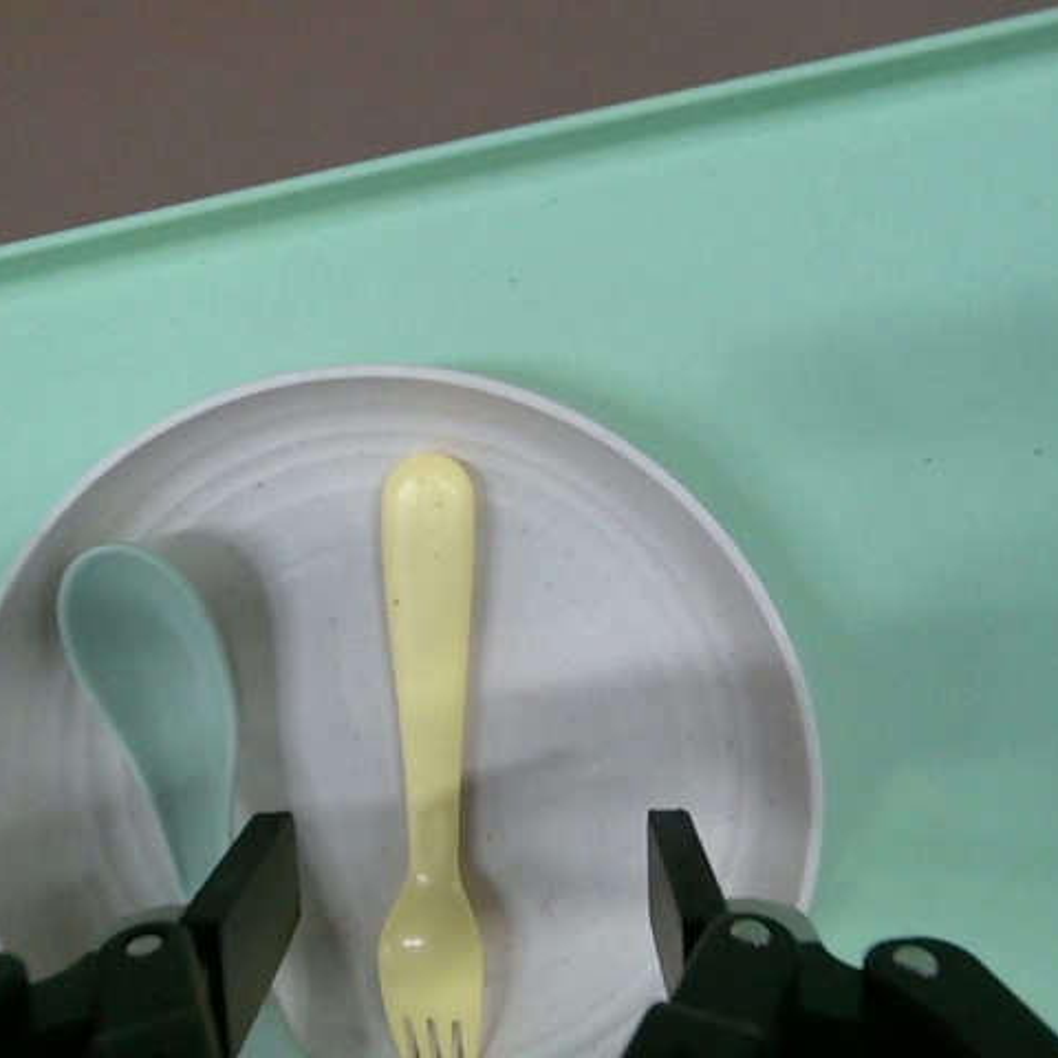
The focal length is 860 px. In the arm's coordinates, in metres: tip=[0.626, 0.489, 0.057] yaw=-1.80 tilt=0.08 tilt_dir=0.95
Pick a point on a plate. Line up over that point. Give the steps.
Plate: pixel (589, 664)
Spot straight below the gripper: (497, 754)
Offset right in the picture ≈ 0.022 m
Offset up in the picture ≈ 0.023 m
Picture right, in the arm's axes = (cos(yaw), sin(yaw)) = (cos(-1.80), sin(-1.80)) = (-0.227, -0.974)
Picture up, in the arm's axes = (-sin(yaw), cos(yaw)) = (0.974, -0.227)
Move = offset right · picture right + offset up · picture up = 0.022 · (-0.227, -0.974) + 0.023 · (0.974, -0.227) = (0.017, -0.027) m
New position = tip + move = (0.626, 0.489) + (0.017, -0.027) = (0.643, 0.462) m
Distance to move = √(0.017² + (-0.027)²) = 0.032 m
Lined up before the move (within 0.02 m)? 0.032 ≥ 0.02, so no
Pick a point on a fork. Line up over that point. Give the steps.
Fork: pixel (428, 664)
Spot straight below the gripper: (497, 754)
Offset right in the picture ≈ -0.015 m
Offset up in the picture ≈ 0.025 m
Picture right, in the arm's axes = (cos(yaw), sin(yaw)) = (cos(-1.80), sin(-1.80)) = (-0.227, -0.974)
Picture up, in the arm's axes = (-sin(yaw), cos(yaw)) = (0.974, -0.227)
Move = offset right · picture right + offset up · picture up = -0.015 · (-0.227, -0.974) + 0.025 · (0.974, -0.227) = (0.028, 0.009) m
New position = tip + move = (0.626, 0.489) + (0.028, 0.009) = (0.654, 0.498) m
Distance to move = √(0.028² + 0.009²) = 0.029 m
Lined up before the move (within 0.02 m)? 0.029 ≥ 0.02, so no
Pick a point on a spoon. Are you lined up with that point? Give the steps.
Spoon: pixel (150, 664)
Spot straight below the gripper: (497, 754)
Offset right in the picture ≈ -0.080 m
Offset up in the picture ≈ 0.026 m
Picture right, in the arm's axes = (cos(yaw), sin(yaw)) = (cos(-1.80), sin(-1.80)) = (-0.227, -0.974)
Picture up, in the arm's axes = (-sin(yaw), cos(yaw)) = (0.974, -0.227)
Move = offset right · picture right + offset up · picture up = -0.080 · (-0.227, -0.974) + 0.026 · (0.974, -0.227) = (0.043, 0.072) m
New position = tip + move = (0.626, 0.489) + (0.043, 0.072) = (0.669, 0.561) m
Distance to move = √(0.043² + 0.072²) = 0.084 m
Lined up (within 0.02 m)? 0.084 ≥ 0.02, so no
